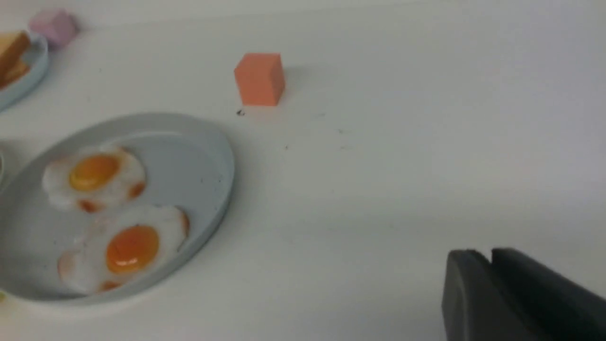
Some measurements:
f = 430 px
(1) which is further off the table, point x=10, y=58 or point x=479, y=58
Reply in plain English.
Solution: It's point x=10, y=58.
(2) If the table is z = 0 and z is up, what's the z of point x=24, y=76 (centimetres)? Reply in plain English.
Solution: It's 2.1 centimetres up.
